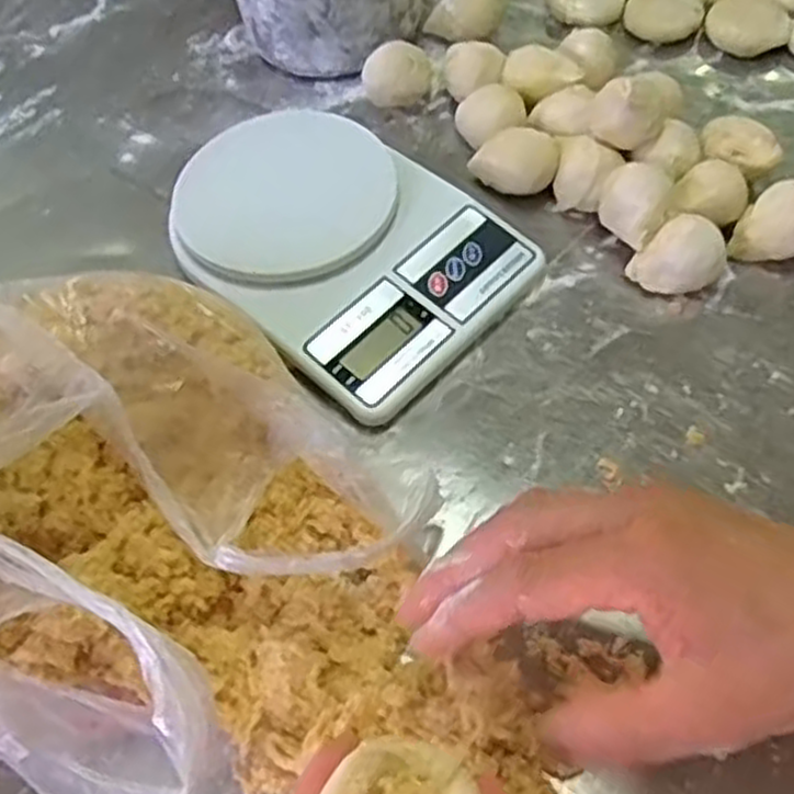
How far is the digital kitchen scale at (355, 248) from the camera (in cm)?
50.0
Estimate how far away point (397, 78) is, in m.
0.557
